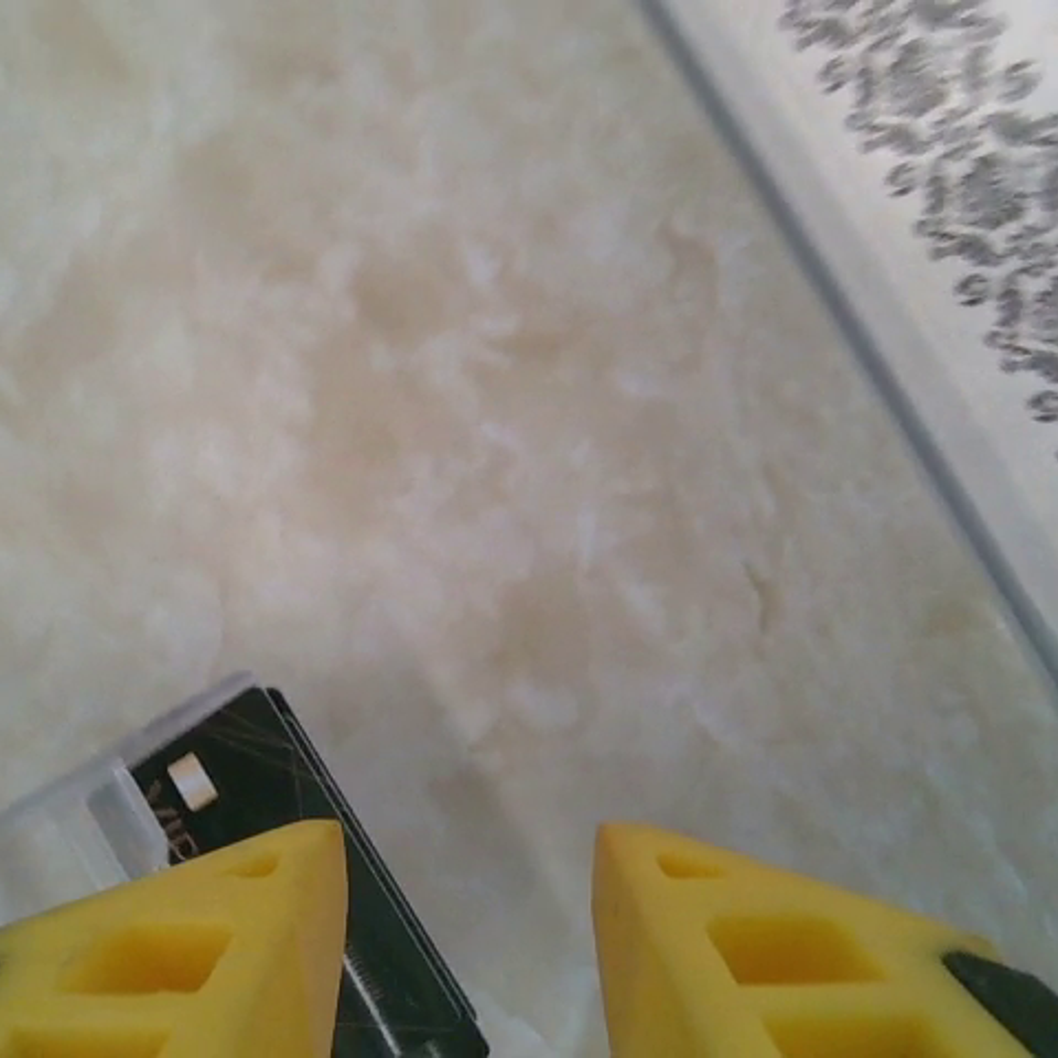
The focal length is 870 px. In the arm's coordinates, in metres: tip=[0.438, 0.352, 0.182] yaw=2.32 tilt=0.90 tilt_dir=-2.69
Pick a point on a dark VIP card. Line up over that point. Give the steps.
Dark VIP card: at (243, 772)
Spot straight below the gripper: (258, 888)
Error right in the picture: about -0.014 m
Error up in the picture: about 0.024 m
Picture right, in the arm's axes = (cos(yaw), sin(yaw)) = (cos(2.32), sin(2.32)) = (-0.681, 0.732)
Picture up, in the arm's axes = (-sin(yaw), cos(yaw)) = (-0.732, -0.681)
Move = error right * picture right + error up * picture up = -0.014 * (-0.681, 0.732) + 0.024 * (-0.732, -0.681) = (-0.008, -0.027) m
Goal = tip + move = (0.438, 0.352) + (-0.008, -0.027) = (0.430, 0.325) m
Distance to move = sqrt((-0.008)^2 + (-0.027)^2) = 0.028 m
Already lined up (within 0.02 m)? 0.028 >= 0.02, so no
